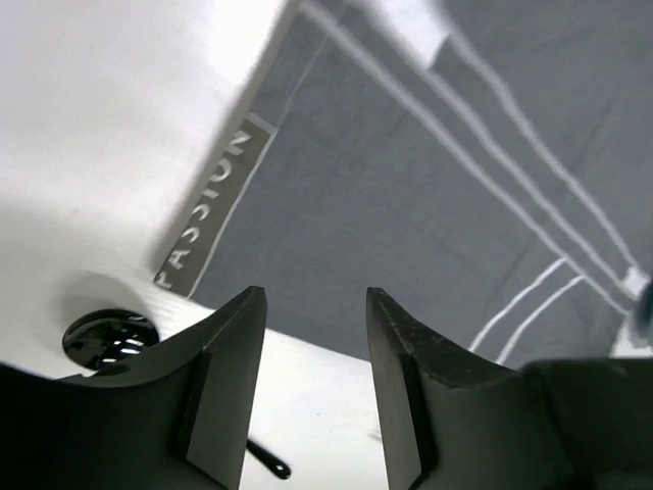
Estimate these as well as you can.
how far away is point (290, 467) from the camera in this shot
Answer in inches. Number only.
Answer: 11.9
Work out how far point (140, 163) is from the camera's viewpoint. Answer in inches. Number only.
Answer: 7.2
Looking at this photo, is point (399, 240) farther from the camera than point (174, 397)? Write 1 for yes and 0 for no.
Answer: 1
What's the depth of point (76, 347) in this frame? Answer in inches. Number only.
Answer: 7.0
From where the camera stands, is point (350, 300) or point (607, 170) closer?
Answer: point (350, 300)
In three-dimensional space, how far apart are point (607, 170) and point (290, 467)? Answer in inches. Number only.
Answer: 15.1
